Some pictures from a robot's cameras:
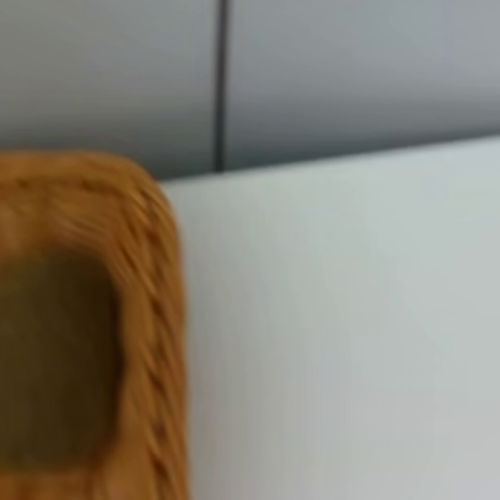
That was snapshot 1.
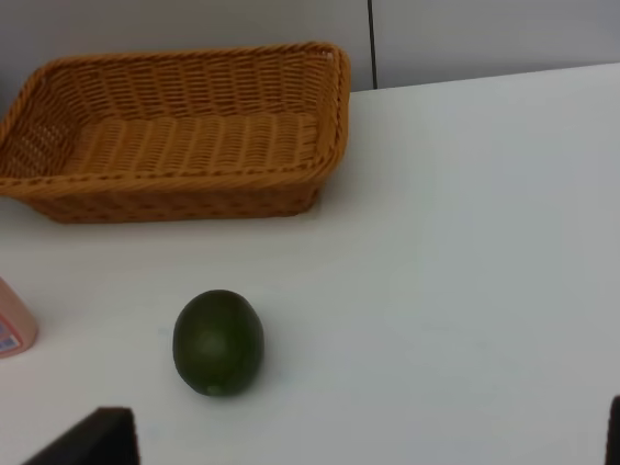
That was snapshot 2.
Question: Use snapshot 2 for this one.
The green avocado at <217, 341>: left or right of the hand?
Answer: left

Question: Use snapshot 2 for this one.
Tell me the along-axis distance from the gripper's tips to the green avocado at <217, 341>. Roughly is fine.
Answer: 26 cm

